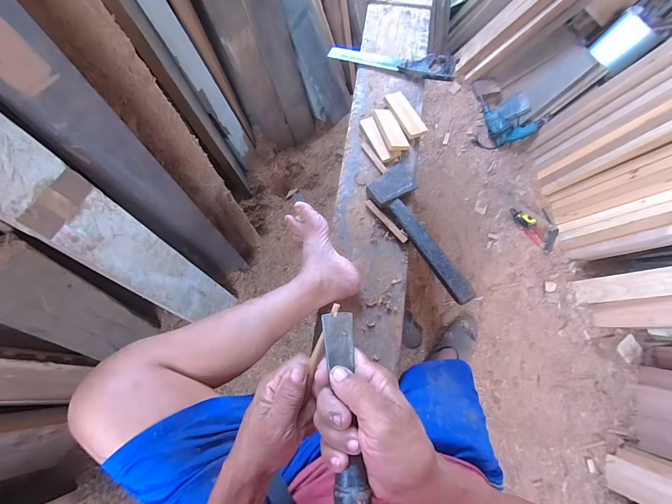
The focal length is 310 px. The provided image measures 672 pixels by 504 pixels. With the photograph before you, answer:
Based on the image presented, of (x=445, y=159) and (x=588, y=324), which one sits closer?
(x=588, y=324)

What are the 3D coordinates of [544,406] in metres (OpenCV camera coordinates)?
(0.747, 0.554, 1.129)

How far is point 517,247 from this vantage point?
1319mm

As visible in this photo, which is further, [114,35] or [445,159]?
[445,159]

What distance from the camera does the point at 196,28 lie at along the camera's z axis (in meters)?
0.880

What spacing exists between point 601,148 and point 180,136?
1.422m

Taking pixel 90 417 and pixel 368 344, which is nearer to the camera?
pixel 90 417

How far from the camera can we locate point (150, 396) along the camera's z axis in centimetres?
41.9

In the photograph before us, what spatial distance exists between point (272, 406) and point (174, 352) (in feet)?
0.769

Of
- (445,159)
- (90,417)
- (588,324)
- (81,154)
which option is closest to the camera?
(90,417)

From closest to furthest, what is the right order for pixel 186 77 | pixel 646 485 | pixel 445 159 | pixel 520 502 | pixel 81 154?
pixel 520 502 → pixel 81 154 → pixel 186 77 → pixel 646 485 → pixel 445 159

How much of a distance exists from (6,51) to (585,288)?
167.5 cm

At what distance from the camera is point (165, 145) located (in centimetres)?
75.6

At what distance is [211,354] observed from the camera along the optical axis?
47.8 centimetres

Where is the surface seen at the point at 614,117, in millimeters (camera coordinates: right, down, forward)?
(998, -482, 1126)

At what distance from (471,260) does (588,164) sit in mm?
556

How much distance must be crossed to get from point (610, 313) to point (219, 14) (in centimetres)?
161.7

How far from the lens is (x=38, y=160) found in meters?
0.521

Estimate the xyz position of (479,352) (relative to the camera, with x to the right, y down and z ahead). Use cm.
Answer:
(54.5, 38.4, 119.9)

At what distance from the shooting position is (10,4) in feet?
1.493

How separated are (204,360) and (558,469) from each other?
1258mm

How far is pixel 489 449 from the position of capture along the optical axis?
551 millimetres

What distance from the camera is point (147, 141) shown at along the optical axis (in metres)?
0.727
